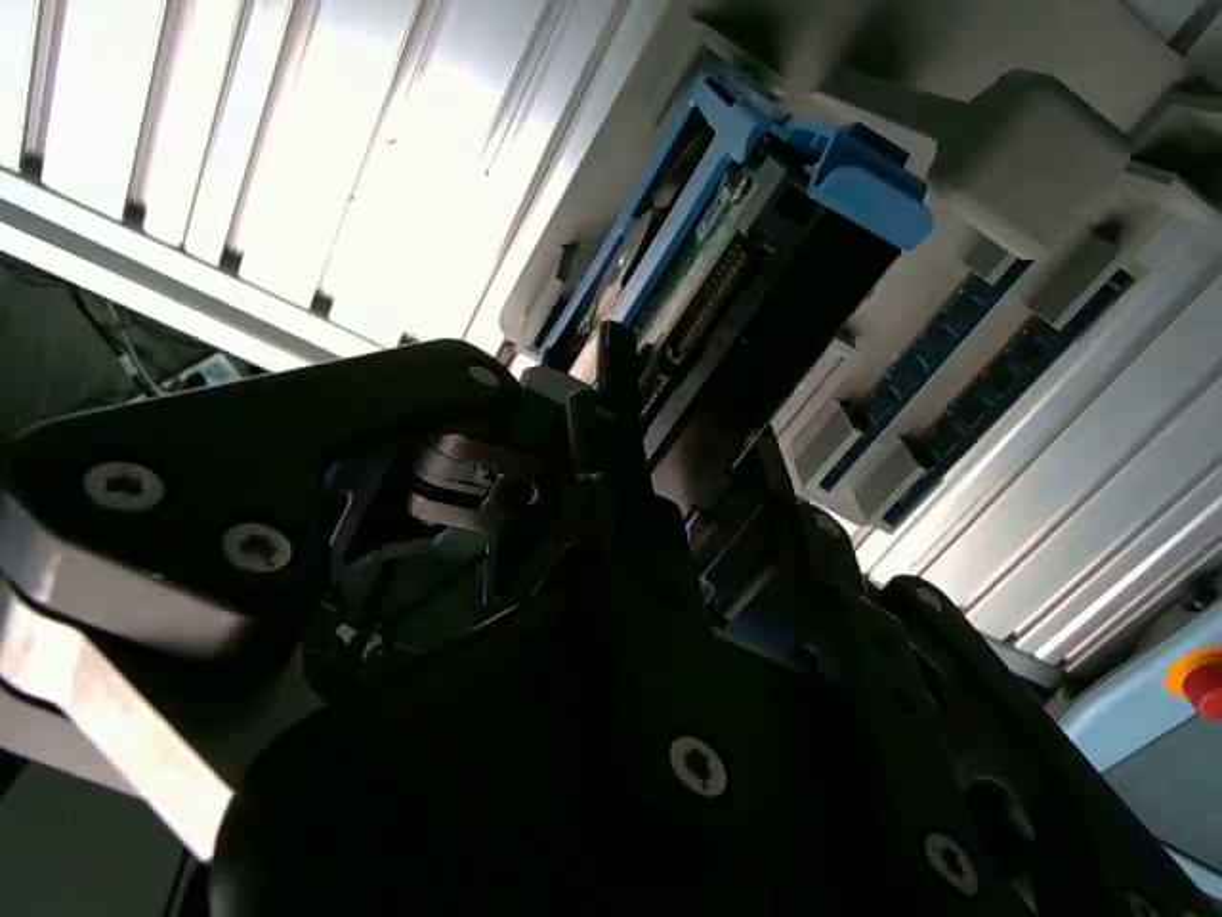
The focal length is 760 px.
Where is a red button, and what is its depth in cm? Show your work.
Position in the image: (1203, 682)
Endpoints: (1201, 665), (1201, 717)
Span in the image = 717 − 665 = 52 px
True span ≈ 2.5 cm
Distance from the camera = focal length × true span / span in the image = 760 × 2.5 / 52 = 36.5 cm
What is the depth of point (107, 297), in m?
0.321
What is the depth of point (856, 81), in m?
0.244
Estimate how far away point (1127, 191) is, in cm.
28.5
